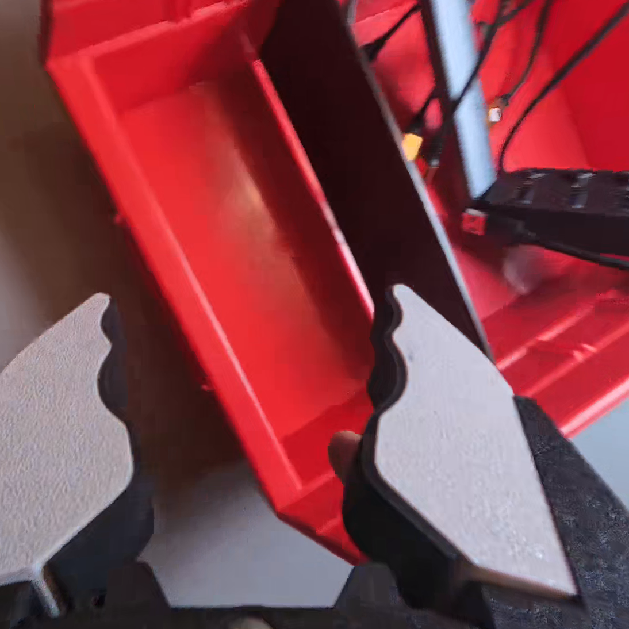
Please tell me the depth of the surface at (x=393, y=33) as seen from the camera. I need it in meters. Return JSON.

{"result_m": 0.249}

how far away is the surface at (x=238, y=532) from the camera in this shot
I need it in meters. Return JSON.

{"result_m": 0.238}

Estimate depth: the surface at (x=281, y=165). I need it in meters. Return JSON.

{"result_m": 0.248}

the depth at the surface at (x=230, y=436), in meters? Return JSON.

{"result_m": 0.238}

